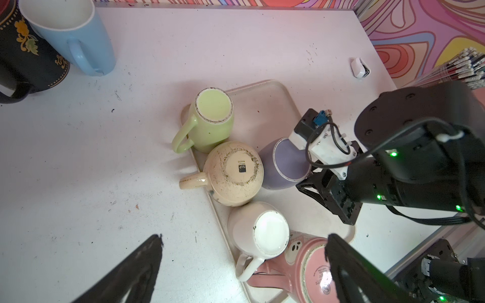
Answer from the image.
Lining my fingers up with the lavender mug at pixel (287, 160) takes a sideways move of 7 cm to the right.
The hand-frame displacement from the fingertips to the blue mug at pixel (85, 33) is 23 cm to the left, 12 cm up and 23 cm forward.
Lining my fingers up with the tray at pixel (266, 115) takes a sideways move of 6 cm to the right.
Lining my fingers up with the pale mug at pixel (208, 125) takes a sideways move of 5 cm to the left.
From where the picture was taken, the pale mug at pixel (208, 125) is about 25 cm away.
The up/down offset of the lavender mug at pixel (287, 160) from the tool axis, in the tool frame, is 5 cm down.
